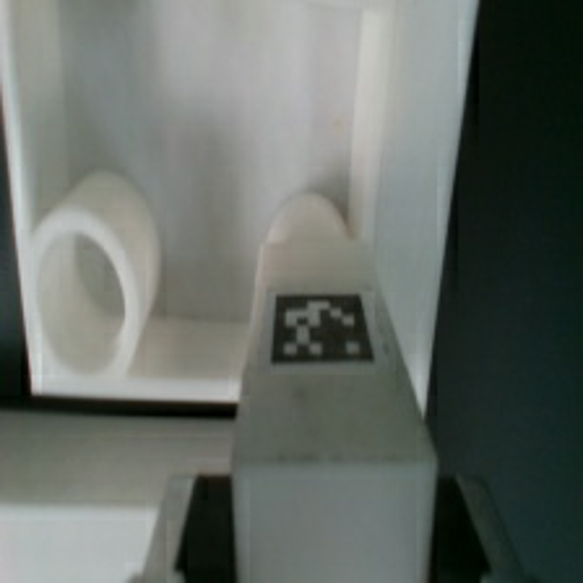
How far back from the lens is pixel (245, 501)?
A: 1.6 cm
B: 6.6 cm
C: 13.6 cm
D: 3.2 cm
B: 6.6 cm
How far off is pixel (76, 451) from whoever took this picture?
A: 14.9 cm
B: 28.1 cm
A: 14.9 cm
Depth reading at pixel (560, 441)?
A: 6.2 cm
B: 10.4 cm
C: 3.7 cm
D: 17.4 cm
D: 17.4 cm
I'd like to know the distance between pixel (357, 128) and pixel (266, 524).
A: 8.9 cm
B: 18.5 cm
A: 8.9 cm
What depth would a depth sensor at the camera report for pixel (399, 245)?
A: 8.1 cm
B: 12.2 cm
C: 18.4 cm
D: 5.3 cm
B: 12.2 cm
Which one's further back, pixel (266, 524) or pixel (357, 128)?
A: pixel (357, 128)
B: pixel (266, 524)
A: pixel (357, 128)
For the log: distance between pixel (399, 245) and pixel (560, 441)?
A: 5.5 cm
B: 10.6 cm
B: 10.6 cm
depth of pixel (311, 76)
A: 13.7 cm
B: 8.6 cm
A: 13.7 cm
